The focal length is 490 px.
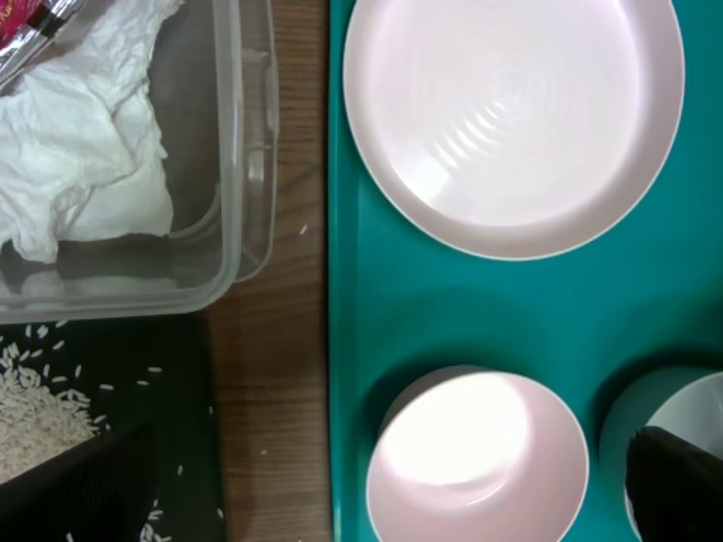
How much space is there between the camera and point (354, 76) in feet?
0.825

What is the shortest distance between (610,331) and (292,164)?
0.217m

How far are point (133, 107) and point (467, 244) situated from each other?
181 millimetres

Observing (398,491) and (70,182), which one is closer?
(70,182)

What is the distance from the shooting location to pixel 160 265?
25.8 centimetres

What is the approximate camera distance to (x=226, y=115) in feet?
0.539

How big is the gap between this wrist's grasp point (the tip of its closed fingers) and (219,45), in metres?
0.134

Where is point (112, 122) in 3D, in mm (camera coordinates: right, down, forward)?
(-115, -69, 234)

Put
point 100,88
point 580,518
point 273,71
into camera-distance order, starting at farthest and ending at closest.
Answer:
point 580,518 → point 273,71 → point 100,88

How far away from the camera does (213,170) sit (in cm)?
25.9

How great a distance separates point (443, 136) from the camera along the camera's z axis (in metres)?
0.268

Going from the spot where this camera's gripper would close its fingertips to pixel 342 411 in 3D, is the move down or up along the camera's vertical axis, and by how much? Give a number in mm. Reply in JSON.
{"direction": "down", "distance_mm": 49}

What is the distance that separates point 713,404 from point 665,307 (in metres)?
0.066

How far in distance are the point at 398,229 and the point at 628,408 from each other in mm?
179

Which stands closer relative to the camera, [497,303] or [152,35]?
[152,35]

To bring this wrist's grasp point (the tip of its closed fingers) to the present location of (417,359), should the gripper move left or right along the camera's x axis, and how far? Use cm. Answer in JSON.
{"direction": "right", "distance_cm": 2.8}

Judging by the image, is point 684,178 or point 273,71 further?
point 684,178

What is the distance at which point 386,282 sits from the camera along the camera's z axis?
0.917ft

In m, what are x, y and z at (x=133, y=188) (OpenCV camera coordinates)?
(-0.111, -0.040, 0.248)

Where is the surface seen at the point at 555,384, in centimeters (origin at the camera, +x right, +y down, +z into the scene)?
(12.2, 7.1, 29.8)

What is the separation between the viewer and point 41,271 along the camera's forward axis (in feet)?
0.778

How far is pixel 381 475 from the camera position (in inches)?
10.94

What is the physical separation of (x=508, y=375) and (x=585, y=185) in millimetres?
120

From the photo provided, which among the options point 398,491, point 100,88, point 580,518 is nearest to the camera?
point 100,88

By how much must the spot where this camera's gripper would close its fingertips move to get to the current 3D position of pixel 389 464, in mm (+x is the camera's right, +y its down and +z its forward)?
(11, 79, 189)

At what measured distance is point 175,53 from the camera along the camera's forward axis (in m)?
0.250

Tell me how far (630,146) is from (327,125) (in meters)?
0.177
